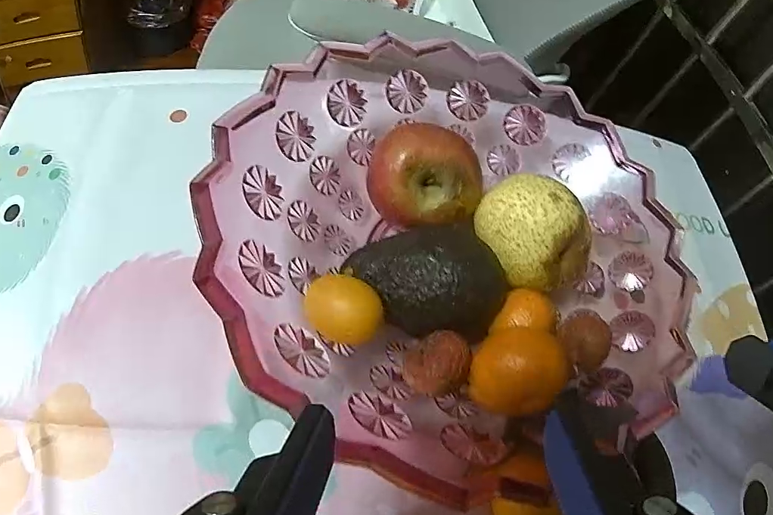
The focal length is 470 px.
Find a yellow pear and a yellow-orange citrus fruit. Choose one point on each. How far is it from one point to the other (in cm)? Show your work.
Yellow pear: pixel (535, 224), depth: about 23.1 cm
Yellow-orange citrus fruit: pixel (342, 306), depth: about 20.0 cm
Offset across the image: about 10.0 cm
Depth offset = 23.1 - 20.0 = 3.1 cm
Total distance = sqrt(offset across the image^2 + depth offset^2) = sqrt(10.0^2 + 3.1^2) = 10.5 cm
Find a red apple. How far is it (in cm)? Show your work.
Position in the image: (426, 176)
Edges: (367, 175), (481, 175)
Apparent size = 481 - 367 = 114 px
Real size: about 6.3 cm
Depth = focal length * real size / apparent size = 470 * 6.3 / 114 = 26.0 cm
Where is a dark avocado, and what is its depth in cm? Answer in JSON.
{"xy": [434, 279], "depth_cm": 21.9}
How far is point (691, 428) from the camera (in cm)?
30.0
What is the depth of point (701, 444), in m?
0.30
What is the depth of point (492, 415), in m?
0.22
